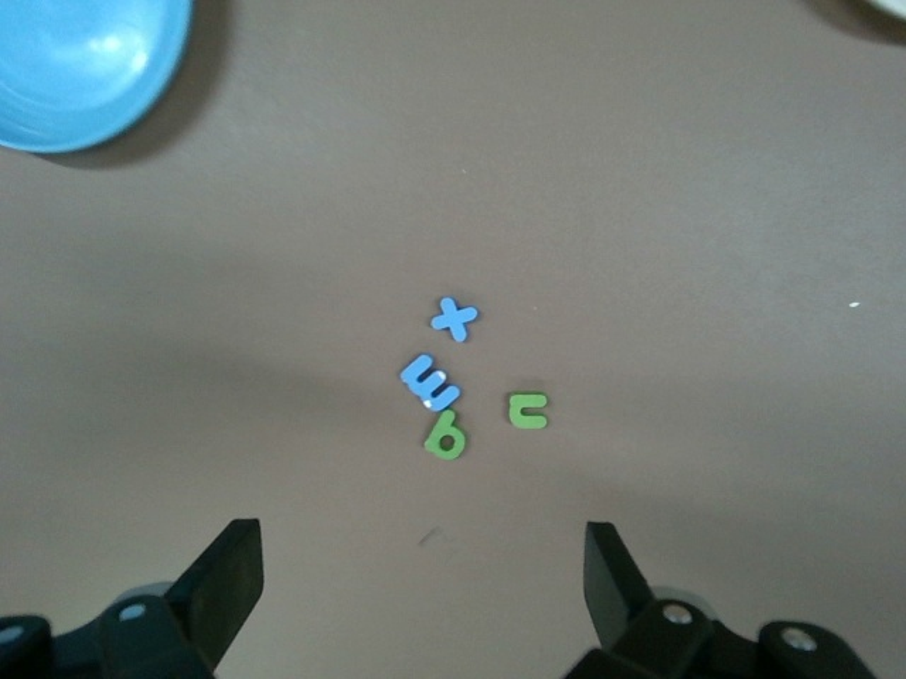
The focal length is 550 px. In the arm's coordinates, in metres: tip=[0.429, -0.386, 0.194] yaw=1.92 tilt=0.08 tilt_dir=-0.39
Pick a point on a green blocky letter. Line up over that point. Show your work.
Green blocky letter: pixel (445, 432)
Where the gripper would land: (458, 394)
Error right in the picture: about -0.010 m
Error up in the picture: about -0.026 m
Picture right, in the arm's axes = (cos(yaw), sin(yaw)) = (cos(1.92), sin(1.92)) = (-0.342, 0.940)
Picture up, in the arm's axes = (-sin(yaw), cos(yaw)) = (-0.940, -0.342)
Move = error right * picture right + error up * picture up = -0.010 * (-0.342, 0.940) + (-0.026) * (-0.940, -0.342) = (0.028, -0.001) m
New position = tip + move = (0.429, -0.386) + (0.028, -0.001) = (0.457, -0.387) m
Distance to move = sqrt(0.028^2 + (-0.001)^2) = 0.028 m
Lined up to begin with (within 0.02 m)? 0.028 >= 0.02, so no
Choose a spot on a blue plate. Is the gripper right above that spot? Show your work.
Blue plate: pixel (87, 64)
Where the gripper would land: (458, 394)
Error right in the picture: about -0.229 m
Error up in the picture: about 0.214 m
Picture right, in the arm's axes = (cos(yaw), sin(yaw)) = (cos(1.92), sin(1.92)) = (-0.342, 0.940)
Picture up, in the arm's axes = (-sin(yaw), cos(yaw)) = (-0.940, -0.342)
Move = error right * picture right + error up * picture up = -0.229 * (-0.342, 0.940) + 0.214 * (-0.940, -0.342) = (-0.123, -0.288) m
New position = tip + move = (0.429, -0.386) + (-0.123, -0.288) = (0.306, -0.674) m
Distance to move = sqrt((-0.123)^2 + (-0.288)^2) = 0.313 m
Lined up (within 0.02 m)? 0.313 >= 0.02, so no
